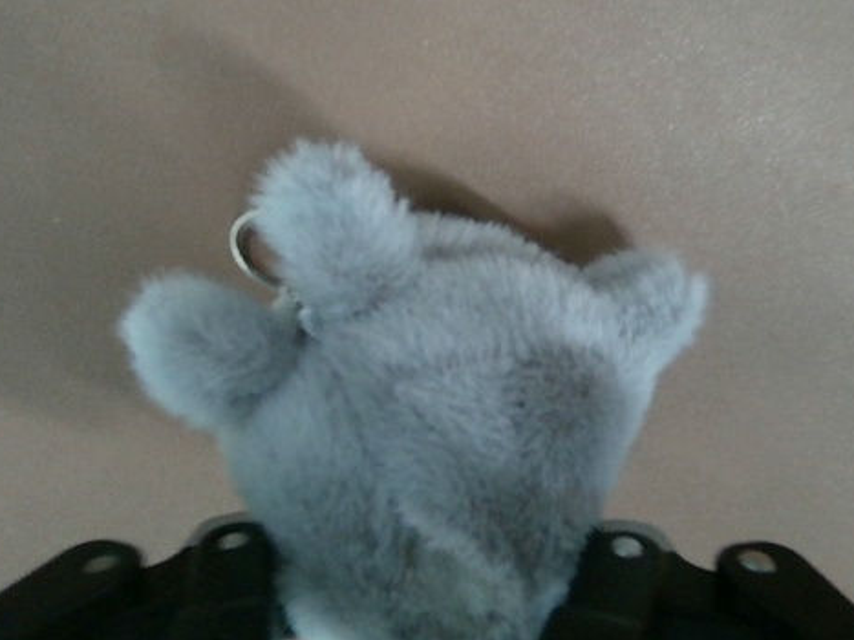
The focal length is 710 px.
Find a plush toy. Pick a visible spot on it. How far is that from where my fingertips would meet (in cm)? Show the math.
Where the fingertips would meet: pixel (433, 508), depth ≈ 16.4 cm
Plush toy: pixel (425, 416), depth ≈ 11.8 cm
Ahead = object depth − fingertip depth = 11.8 − 16.4 = -4.6 cm
Right of the fingertips ≈ 0.2 cm
Down from the fingertips ≈ -3.3 cm
Total distance = √(ahead² + right² + down²) = √((-4.6)² + 0.2² + (-3.3)²) = 5.7 cm
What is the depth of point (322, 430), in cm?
11.8
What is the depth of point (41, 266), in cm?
14.9
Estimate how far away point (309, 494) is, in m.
0.116
